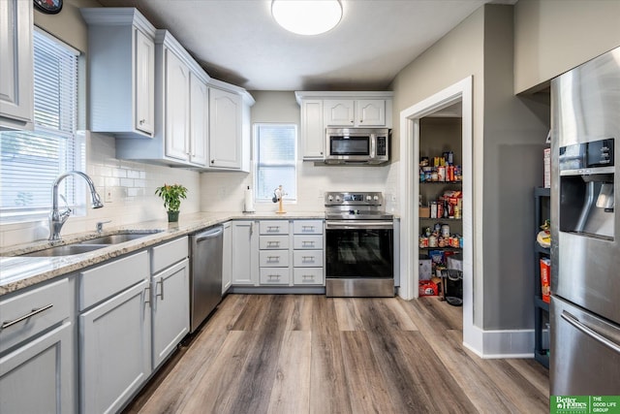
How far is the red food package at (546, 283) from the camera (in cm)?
188.7
